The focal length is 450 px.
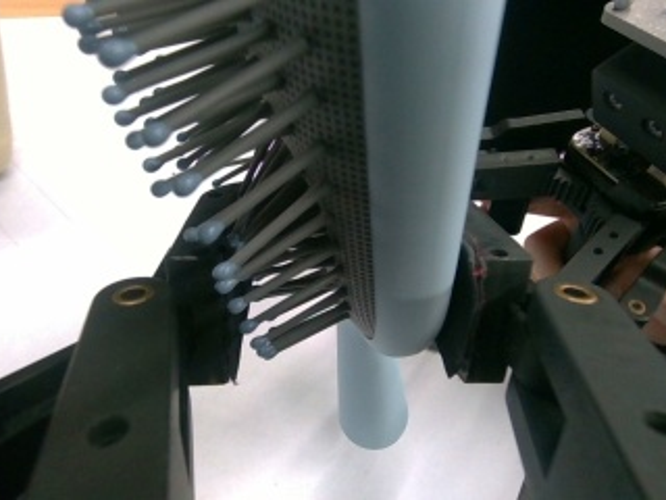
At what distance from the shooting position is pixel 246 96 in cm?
7.0

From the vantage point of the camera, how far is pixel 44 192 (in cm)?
25.4

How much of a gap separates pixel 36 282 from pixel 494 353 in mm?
219

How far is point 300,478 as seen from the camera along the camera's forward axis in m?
0.21

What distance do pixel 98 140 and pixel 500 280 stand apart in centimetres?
30.0

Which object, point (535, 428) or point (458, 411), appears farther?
point (458, 411)

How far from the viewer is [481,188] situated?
206 mm

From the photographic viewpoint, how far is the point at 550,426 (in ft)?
0.24

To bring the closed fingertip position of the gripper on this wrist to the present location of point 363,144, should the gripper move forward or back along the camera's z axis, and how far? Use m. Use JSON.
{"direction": "back", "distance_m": 0.041}

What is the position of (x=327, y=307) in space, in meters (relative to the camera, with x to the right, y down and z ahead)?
(-0.001, 0.012, 0.094)

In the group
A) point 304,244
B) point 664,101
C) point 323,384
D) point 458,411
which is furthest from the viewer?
point 458,411

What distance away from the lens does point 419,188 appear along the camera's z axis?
0.225ft

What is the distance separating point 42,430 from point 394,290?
0.200 feet

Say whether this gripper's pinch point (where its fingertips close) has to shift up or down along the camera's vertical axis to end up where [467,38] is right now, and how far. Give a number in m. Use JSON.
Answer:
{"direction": "up", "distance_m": 0.021}

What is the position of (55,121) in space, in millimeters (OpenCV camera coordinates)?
(-189, -87, 296)

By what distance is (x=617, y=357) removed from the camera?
0.07 meters

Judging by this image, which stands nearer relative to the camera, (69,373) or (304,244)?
(69,373)

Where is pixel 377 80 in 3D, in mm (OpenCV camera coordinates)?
(6, -22, 59)

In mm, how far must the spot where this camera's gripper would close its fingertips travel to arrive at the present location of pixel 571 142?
143

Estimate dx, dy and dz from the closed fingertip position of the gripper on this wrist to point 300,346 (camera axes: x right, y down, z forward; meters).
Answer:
(-0.017, 0.059, 0.147)

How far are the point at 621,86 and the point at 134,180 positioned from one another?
265 mm

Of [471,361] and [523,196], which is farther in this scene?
[523,196]

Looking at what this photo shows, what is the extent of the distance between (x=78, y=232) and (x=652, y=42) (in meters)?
0.27

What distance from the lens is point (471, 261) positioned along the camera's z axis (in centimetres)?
8.7

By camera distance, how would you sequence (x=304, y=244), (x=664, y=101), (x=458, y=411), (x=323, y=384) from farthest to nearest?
1. (x=458, y=411)
2. (x=323, y=384)
3. (x=664, y=101)
4. (x=304, y=244)

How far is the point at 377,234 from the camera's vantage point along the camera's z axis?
7.6cm
